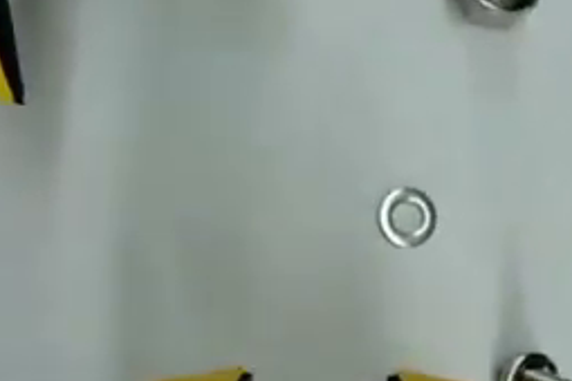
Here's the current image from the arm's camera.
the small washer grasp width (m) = 0.02
